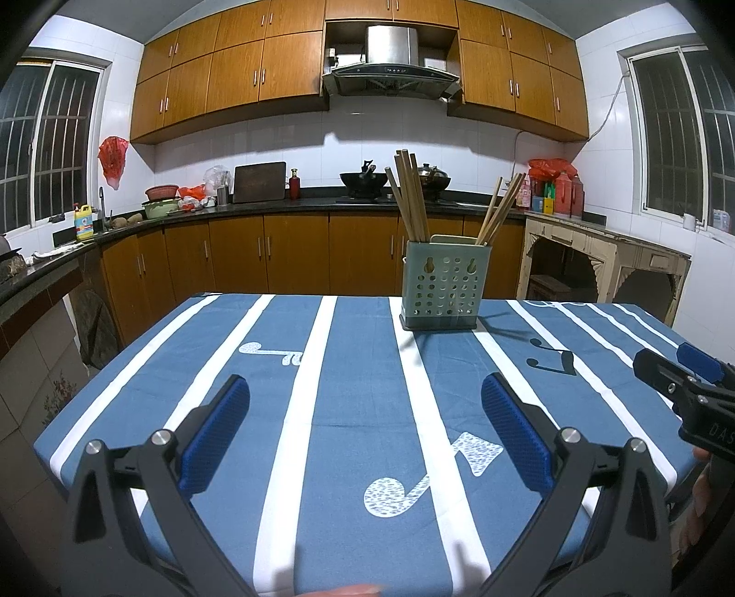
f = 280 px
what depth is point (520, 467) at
around 73 millimeters
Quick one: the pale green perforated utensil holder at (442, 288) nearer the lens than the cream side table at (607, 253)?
yes
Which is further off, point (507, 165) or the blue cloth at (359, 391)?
point (507, 165)
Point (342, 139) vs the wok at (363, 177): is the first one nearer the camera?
no
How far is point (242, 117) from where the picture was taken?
around 1649 millimeters
